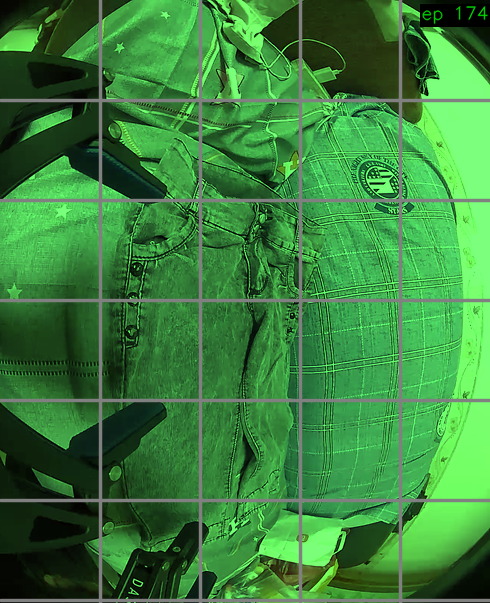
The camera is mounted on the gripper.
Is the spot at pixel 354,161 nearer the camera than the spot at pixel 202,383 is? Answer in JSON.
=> {"result": false}
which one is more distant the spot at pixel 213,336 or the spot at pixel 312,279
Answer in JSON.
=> {"result": "spot at pixel 312,279"}
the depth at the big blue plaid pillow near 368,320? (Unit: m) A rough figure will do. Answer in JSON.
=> {"result_m": 0.43}
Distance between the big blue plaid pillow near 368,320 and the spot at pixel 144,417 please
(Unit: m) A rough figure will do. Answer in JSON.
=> {"result_m": 0.47}
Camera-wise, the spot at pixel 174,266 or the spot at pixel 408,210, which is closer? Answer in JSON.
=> {"result": "spot at pixel 174,266"}
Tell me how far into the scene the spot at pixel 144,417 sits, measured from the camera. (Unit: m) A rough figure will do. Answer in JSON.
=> {"result_m": 0.09}
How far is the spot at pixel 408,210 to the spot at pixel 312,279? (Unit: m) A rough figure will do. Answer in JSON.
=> {"result_m": 0.29}
